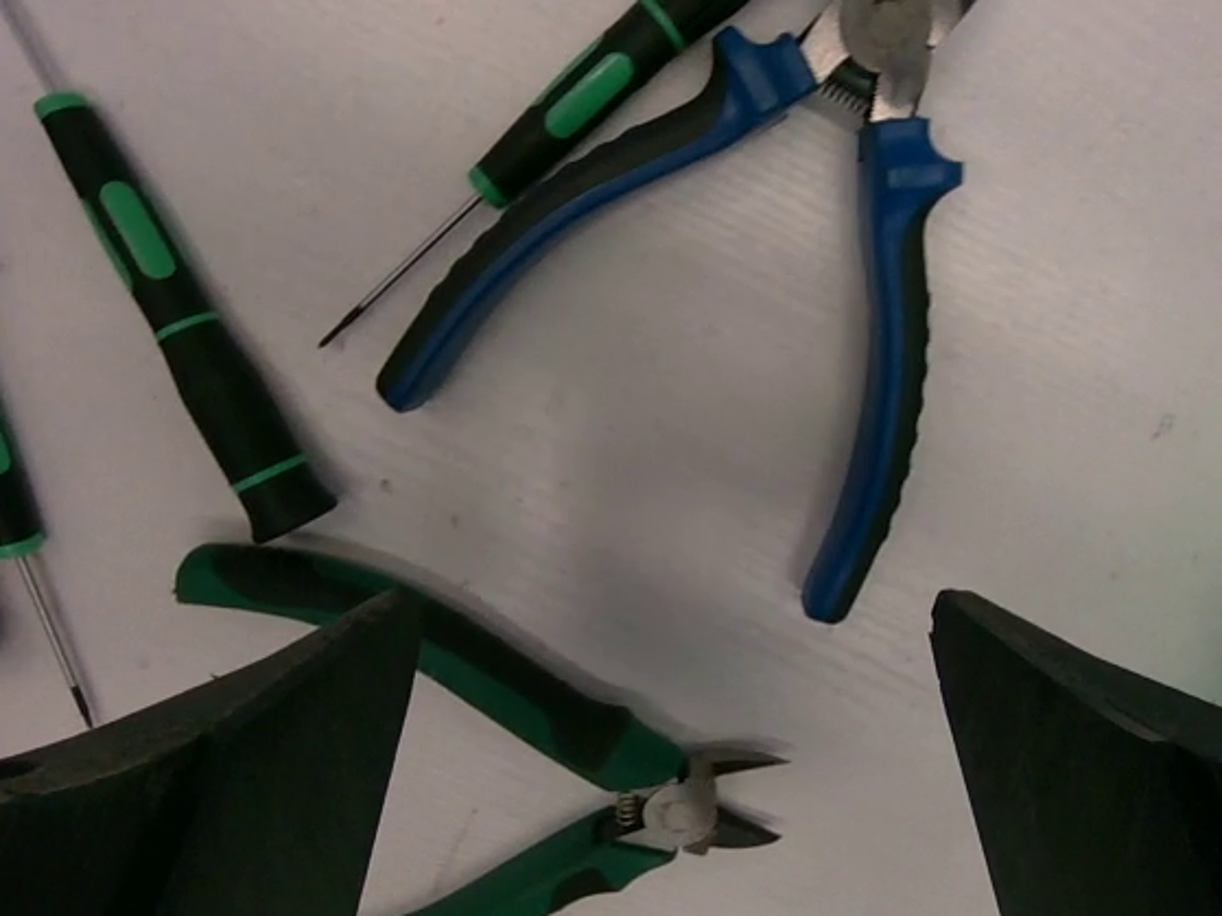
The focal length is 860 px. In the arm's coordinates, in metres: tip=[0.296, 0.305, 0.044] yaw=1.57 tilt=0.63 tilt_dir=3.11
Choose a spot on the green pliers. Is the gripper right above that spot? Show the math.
Green pliers: at (665, 814)
Spot straight below the gripper: (667, 533)
Gap right in the image: about -0.001 m
Gap up in the image: about -0.068 m
Image right, in the arm's axes = (cos(yaw), sin(yaw)) = (cos(1.57), sin(1.57)) = (0.001, 1.000)
Image up, in the arm's axes = (-sin(yaw), cos(yaw)) = (-1.000, 0.001)
Move = gap right * image right + gap up * image up = -0.001 * (0.001, 1.000) + (-0.068) * (-1.000, 0.001) = (0.068, -0.001) m
New position = tip + move = (0.296, 0.305) + (0.068, -0.001) = (0.364, 0.304) m
Length of the move = sqrt(0.068^2 + (-0.001)^2) = 0.068 m
Lined up (within 0.02 m)? 0.068 >= 0.02, so no
